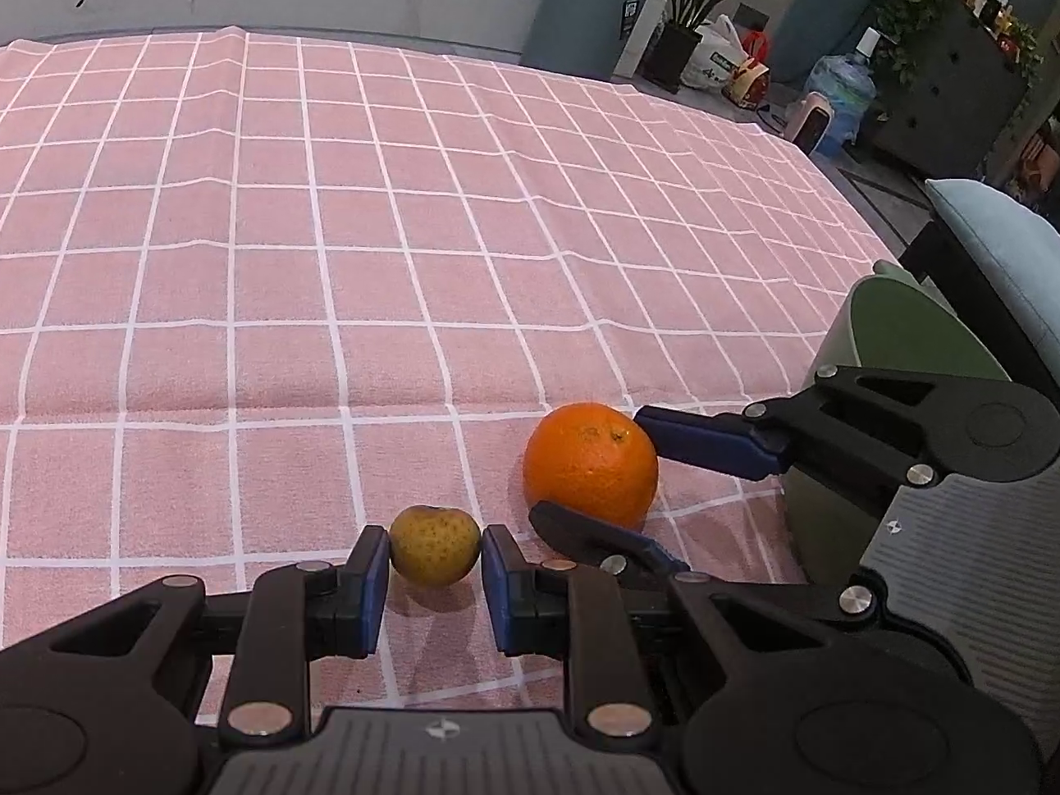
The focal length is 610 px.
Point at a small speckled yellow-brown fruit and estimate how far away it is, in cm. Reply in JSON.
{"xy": [436, 545], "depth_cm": 15.0}
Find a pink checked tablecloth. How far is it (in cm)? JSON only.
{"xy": [276, 275], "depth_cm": 23.9}
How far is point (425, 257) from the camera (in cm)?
26.9
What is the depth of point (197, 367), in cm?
20.3
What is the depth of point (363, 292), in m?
0.246
